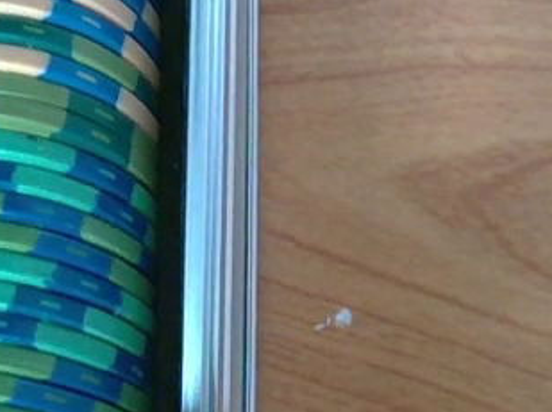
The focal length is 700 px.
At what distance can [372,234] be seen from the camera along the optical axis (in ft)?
0.39

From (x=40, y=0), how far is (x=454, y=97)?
6.6cm

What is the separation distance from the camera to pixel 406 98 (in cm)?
11.8

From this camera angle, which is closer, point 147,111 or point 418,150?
point 147,111

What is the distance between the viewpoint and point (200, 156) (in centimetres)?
8.7

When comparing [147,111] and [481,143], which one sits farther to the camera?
[481,143]

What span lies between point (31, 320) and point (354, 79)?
0.218 ft

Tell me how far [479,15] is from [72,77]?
67 mm

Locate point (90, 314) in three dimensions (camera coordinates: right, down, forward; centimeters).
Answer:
(-2.4, 1.4, 8.7)

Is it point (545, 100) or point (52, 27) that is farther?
point (545, 100)

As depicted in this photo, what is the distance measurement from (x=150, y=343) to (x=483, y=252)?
55 millimetres

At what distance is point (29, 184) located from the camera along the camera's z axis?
0.09m

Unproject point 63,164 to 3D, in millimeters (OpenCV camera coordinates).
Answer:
(-27, -5, 86)

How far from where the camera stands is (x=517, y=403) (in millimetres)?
112

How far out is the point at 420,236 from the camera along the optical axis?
117 mm

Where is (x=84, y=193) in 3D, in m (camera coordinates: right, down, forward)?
(-0.024, -0.002, 0.088)

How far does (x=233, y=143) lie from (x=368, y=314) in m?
0.04

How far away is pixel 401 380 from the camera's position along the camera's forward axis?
0.12m

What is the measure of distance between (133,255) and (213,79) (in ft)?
0.08

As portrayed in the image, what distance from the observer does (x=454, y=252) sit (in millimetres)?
116

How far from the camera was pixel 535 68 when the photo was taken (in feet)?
0.38
